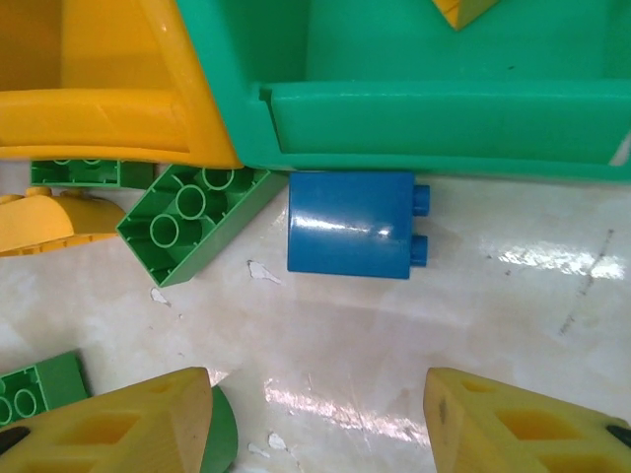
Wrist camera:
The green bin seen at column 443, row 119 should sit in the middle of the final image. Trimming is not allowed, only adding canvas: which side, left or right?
right
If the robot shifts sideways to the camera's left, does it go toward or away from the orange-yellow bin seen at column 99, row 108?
toward
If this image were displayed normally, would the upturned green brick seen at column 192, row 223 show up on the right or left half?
left
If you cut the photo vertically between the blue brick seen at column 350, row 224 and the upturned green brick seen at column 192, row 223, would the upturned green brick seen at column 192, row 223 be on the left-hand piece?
yes
